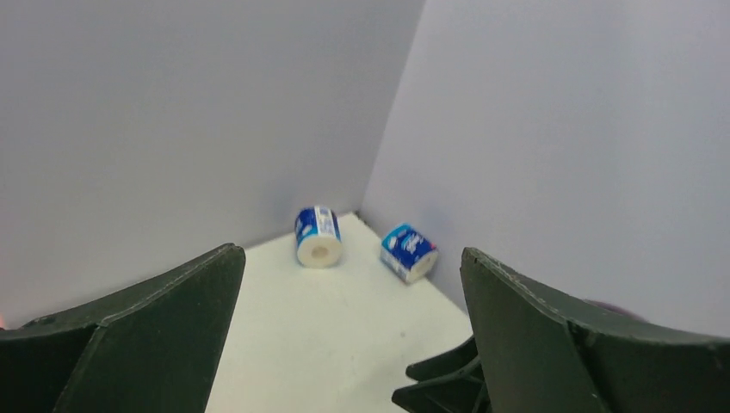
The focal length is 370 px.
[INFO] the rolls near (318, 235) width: 106 millimeters
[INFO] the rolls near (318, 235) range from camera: 848 millimeters
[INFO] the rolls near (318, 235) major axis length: 151 millimeters
